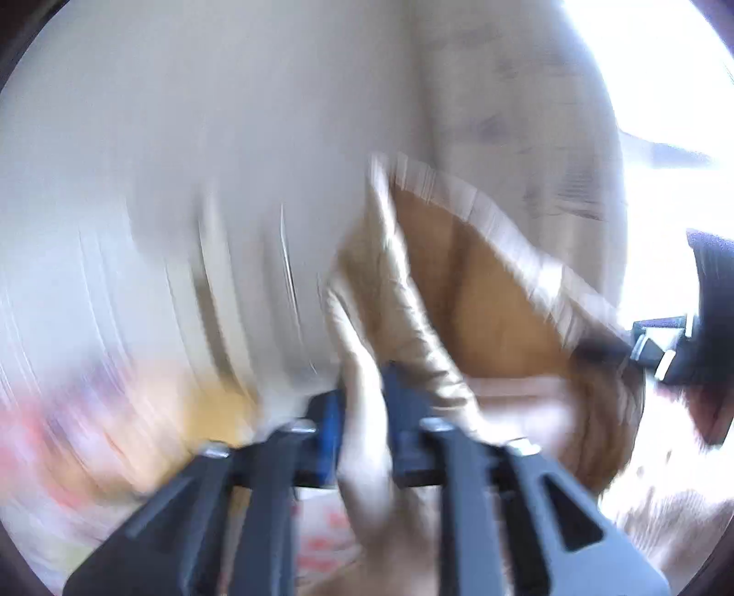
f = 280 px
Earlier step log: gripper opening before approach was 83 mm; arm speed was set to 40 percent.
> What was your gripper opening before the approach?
83 mm
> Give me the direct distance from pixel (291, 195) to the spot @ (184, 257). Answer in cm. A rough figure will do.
38 centimetres
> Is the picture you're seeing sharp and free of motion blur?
No, it's quite blurry.
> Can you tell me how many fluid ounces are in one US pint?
There are 16 US fluid ounces in one US pint.
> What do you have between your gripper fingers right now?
A piece of light beige or cream fabric seems to be pinched between the fingers.
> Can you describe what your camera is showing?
A motion-blurred view of a dark gripper at a bunched beige and brown cloth-like item, with pale surfaces behind it, colourful blurry items on the left and a very bright area on the right.
